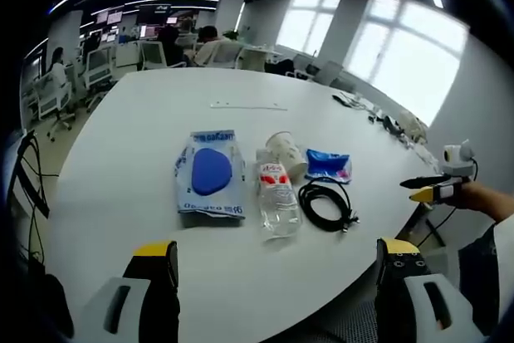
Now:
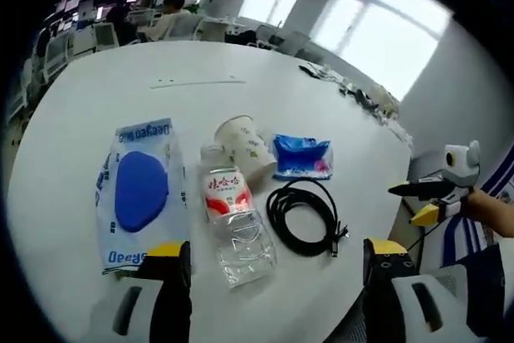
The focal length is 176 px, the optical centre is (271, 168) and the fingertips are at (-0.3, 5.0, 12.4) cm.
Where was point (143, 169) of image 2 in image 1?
[213, 159]
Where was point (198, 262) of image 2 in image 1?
[246, 220]
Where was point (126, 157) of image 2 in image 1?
[200, 151]
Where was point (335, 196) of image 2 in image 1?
[350, 194]
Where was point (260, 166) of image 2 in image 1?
[296, 164]
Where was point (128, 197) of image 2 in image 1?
[202, 174]
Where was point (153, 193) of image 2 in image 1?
[220, 175]
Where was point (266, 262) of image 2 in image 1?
[296, 226]
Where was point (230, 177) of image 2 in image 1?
[277, 165]
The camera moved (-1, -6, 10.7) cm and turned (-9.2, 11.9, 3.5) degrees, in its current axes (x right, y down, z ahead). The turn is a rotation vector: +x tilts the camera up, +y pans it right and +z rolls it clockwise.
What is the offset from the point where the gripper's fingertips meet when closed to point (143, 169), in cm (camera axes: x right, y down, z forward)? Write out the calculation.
Same point in image 1: (213, 159)
Lens distortion: noticeable, but triangulation still works here
Corrected for the turn = (213, 159) rotated by (9.2, -11.9, -3.5) degrees = (166, 133)
Parallax in y = 133 - 169 = -36 px
Pixels from centre = 133 - 168 = -35 px
Depth = (focal length * move down - pixels from centre * move ahead) / parallax = (176 * (-6) - (-35) * 10.7) / (-36) = (-1056 - (-374.5)) / (-36) = -681.5 / (-36) = 18.9 cm
Right of the camera ≈ -17.1 cm
Down from the camera ≈ 0.1 cm
Offset = (right, down, depth) - fingertips = (-17.1, 0.1, 18.9) - (-0.3, 5.0, 12.4) = (-16.8, -4.9, 6.5) cm
If I closed now, would that point be between the fingertips? no
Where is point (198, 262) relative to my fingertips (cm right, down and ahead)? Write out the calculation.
Same point in image 1: (246, 220)
Lens distortion: too large to triangulate
Depth ≈ 16.0 cm
Right of the camera ≈ -7.9 cm
Down from the camera ≈ 10.2 cm
Offset = (right, down, depth) - fingertips = (-7.9, 10.2, 16.0) - (-0.3, 5.0, 12.4) = (-7.6, 5.2, 3.6) cm
If I closed now, would that point be between the fingertips? no
